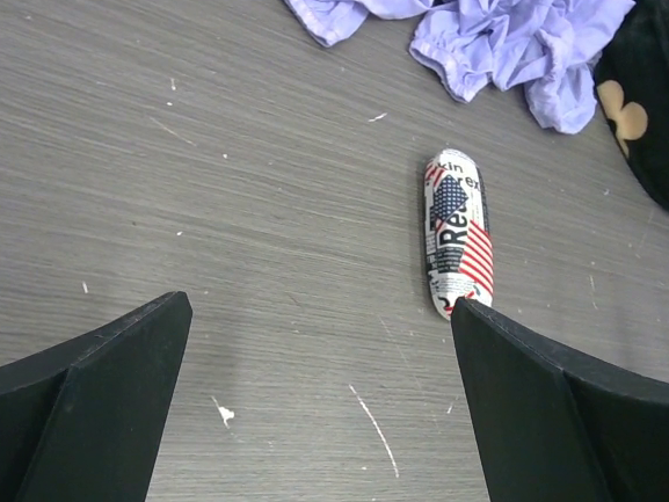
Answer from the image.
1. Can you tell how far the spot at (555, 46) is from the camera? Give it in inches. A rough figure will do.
19
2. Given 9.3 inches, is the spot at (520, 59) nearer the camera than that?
No.
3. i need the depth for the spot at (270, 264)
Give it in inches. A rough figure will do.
13
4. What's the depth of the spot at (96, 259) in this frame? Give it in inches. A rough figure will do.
11
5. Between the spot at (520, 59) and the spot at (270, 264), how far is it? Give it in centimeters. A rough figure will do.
38
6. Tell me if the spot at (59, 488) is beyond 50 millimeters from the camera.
Yes.
